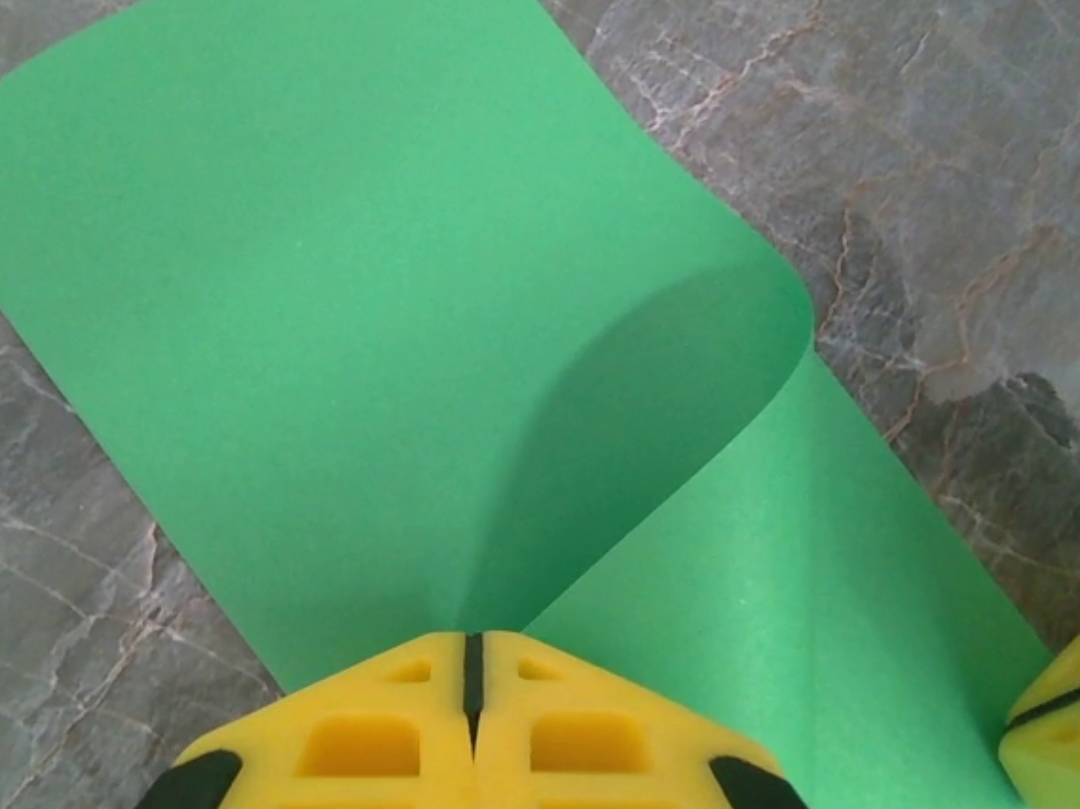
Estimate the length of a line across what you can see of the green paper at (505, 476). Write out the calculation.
Actual size ~ 9.9 cm
Opposite edges: (262, 657), (788, 267)
Size in pixels = sqrt((788 - 262)**2 + (657 - 267)**2) = 655 px
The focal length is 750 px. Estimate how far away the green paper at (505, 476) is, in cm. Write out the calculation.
Depth = focal length * actual size / size in pixels = 750 * 9.9 / 655 = 11.3 cm
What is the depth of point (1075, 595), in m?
0.119
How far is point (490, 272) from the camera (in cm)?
11.3
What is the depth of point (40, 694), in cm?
9.7
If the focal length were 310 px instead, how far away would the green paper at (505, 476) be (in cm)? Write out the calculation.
Depth = focal length * actual size / size in pixels = 310 * 9.9 / 655 = 4.7 cm
